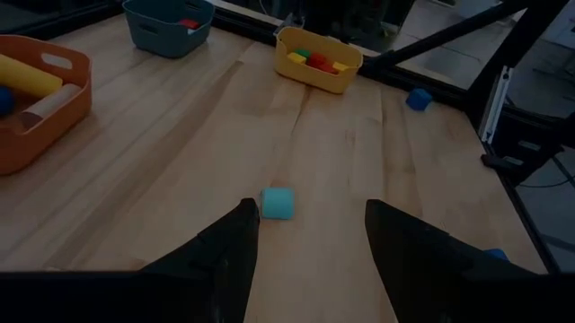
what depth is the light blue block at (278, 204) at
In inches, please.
11.4 in
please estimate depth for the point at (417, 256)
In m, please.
0.073 m
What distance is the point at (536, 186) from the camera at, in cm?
211.9 cm
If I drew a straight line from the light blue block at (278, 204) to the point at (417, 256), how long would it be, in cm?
22.1 cm
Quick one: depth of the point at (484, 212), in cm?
38.3 cm
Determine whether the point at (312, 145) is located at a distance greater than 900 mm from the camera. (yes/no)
No
